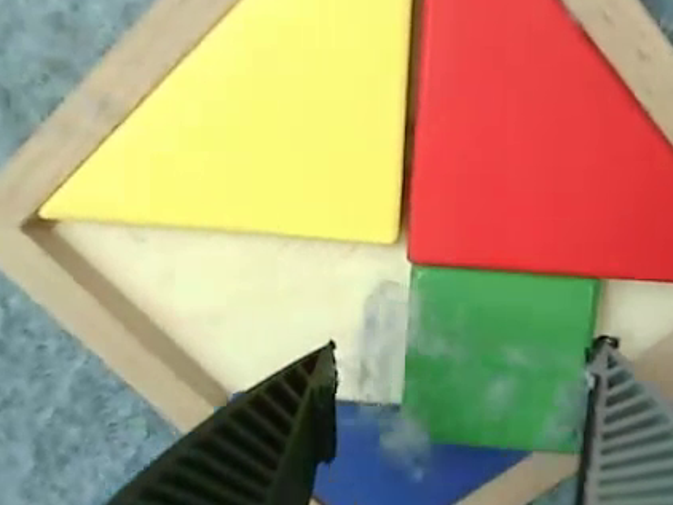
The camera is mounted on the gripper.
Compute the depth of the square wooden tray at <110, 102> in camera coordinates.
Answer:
0.132 meters
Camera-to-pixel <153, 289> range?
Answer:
0.152 meters
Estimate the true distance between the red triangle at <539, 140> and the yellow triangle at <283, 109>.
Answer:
0.045 meters
